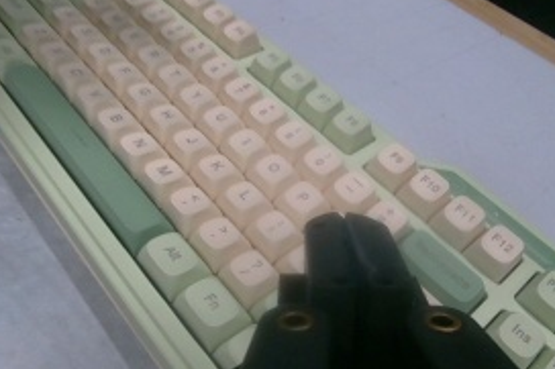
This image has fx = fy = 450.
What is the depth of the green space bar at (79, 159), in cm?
17.8
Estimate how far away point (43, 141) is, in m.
0.19
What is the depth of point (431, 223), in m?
0.18
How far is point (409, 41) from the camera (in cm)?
34.3
